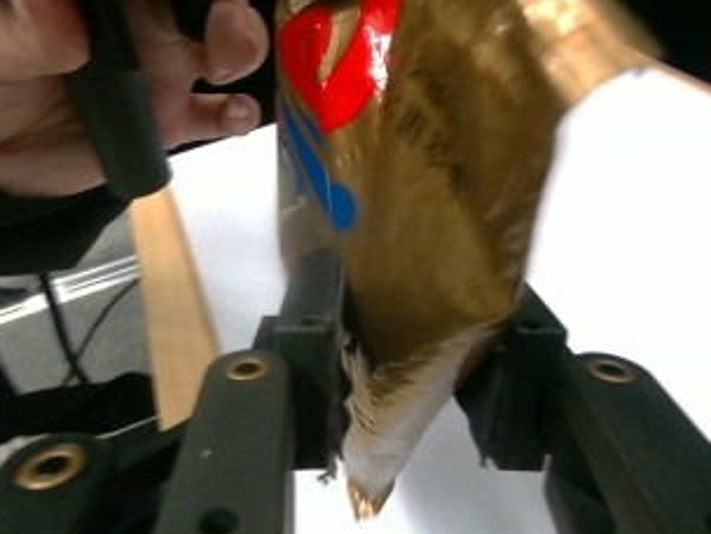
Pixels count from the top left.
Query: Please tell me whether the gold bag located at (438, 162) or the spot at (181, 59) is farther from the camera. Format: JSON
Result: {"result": "spot at (181, 59)"}
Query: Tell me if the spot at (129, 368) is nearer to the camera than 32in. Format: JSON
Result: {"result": false}
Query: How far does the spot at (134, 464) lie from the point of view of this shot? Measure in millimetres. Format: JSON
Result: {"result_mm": 63}
